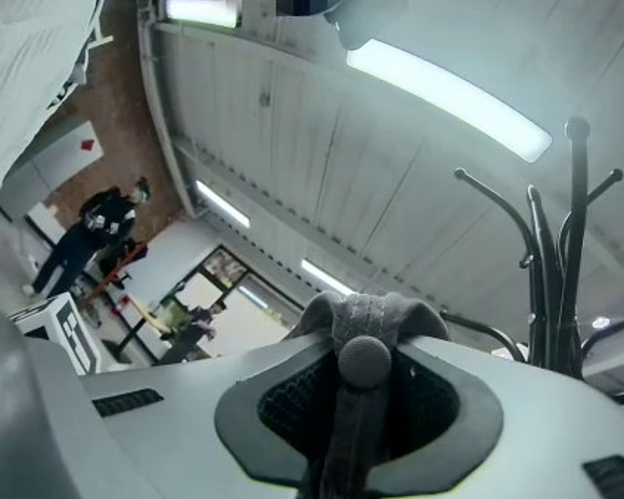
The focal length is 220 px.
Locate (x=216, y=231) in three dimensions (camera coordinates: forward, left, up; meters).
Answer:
(4.721, 2.036, 0.360)

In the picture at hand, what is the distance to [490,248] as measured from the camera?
1.508 metres

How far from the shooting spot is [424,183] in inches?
60.37

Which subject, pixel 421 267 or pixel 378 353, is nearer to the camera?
pixel 378 353

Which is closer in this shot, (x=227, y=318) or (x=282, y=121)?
(x=282, y=121)

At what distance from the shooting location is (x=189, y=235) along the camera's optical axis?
4.582m

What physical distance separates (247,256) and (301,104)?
3313mm

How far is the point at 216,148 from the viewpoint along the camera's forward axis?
10.153ft

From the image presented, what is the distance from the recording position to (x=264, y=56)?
4.800 feet

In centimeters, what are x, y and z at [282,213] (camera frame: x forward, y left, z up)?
(298.3, 39.8, 47.3)

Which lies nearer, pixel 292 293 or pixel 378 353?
pixel 378 353

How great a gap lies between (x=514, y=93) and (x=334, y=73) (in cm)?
115.9

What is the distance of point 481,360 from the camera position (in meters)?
0.062

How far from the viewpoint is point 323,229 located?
2795 millimetres

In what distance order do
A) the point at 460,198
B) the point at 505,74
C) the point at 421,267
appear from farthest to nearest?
1. the point at 421,267
2. the point at 460,198
3. the point at 505,74

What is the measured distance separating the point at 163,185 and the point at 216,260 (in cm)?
178.9

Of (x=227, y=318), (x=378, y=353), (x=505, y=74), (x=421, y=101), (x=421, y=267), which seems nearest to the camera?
(x=378, y=353)

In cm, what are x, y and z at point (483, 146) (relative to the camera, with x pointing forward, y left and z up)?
(104.2, -105.0, 63.8)

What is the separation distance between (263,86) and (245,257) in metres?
3.249

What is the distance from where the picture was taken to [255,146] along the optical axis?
253.0 cm

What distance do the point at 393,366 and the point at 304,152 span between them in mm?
2268

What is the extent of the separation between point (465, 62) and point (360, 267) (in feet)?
7.472

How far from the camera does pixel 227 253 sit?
15.327ft
